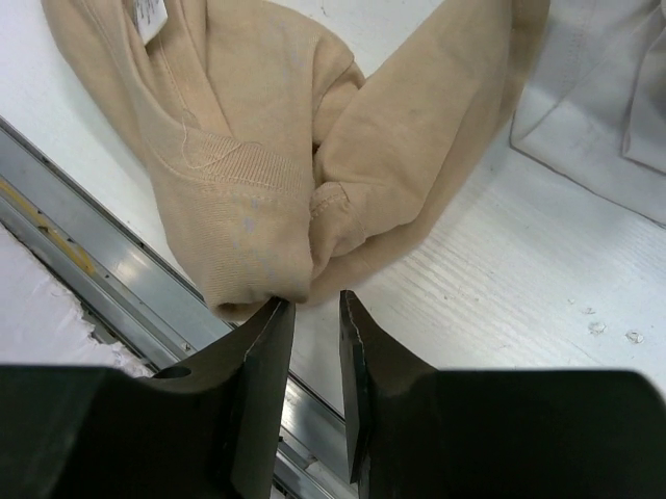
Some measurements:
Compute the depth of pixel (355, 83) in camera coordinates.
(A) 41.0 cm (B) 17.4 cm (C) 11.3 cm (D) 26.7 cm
B
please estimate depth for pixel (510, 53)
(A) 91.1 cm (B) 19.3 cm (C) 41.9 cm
B
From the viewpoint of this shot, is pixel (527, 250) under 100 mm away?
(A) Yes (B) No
B
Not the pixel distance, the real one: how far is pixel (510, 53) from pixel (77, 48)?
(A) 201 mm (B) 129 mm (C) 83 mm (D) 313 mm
A
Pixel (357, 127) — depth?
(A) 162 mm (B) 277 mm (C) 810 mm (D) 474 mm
A
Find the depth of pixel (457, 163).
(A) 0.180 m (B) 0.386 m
A
